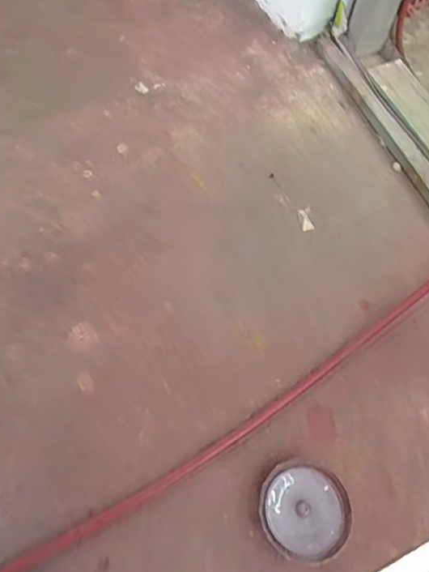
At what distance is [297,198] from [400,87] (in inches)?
11.33

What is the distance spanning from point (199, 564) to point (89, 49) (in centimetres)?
90.5

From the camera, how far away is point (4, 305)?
0.754m

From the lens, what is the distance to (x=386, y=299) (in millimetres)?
764

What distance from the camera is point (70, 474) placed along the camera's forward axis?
669 mm

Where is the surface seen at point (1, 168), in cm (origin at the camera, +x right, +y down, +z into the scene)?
(-37.1, -20.3, 86.8)

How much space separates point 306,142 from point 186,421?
49.6cm

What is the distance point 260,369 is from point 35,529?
13.31 inches

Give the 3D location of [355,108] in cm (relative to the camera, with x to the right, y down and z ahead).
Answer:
(25.2, -31.5, 89.4)

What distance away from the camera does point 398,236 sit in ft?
2.620

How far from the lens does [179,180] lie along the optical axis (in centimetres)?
83.8

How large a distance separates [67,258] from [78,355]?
160 mm

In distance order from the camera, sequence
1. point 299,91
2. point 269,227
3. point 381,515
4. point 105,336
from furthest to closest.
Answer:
point 299,91, point 269,227, point 105,336, point 381,515

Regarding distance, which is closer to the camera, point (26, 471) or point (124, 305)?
point (26, 471)

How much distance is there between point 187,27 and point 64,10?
0.256 meters

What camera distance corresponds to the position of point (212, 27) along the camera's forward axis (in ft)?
3.228

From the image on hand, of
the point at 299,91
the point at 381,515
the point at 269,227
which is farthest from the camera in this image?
the point at 299,91

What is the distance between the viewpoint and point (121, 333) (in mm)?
727

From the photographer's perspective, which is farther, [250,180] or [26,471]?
[250,180]

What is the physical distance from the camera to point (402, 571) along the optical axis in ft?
2.065

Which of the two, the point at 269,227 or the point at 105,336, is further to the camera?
the point at 269,227

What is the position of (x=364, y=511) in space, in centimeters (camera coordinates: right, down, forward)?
(17.9, 26.7, 65.0)

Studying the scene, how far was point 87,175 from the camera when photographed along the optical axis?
0.828 metres
